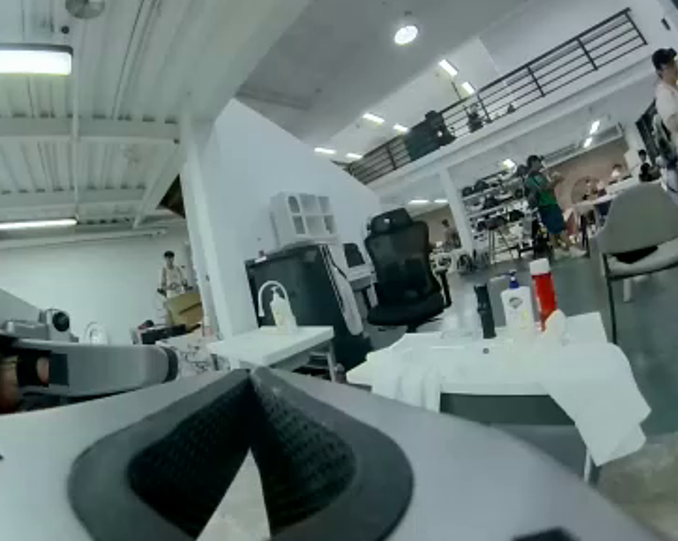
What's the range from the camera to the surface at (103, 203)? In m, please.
2.90 metres
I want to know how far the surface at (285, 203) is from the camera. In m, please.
3.46 metres
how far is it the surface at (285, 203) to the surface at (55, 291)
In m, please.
3.94 metres
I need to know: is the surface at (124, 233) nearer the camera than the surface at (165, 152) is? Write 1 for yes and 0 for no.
0
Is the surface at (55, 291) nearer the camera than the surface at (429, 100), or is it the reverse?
The surface at (55, 291)
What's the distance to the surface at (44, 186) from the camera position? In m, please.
2.17 metres
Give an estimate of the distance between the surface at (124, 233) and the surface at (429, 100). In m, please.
7.24 metres
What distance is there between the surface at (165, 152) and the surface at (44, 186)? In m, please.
1.88 metres
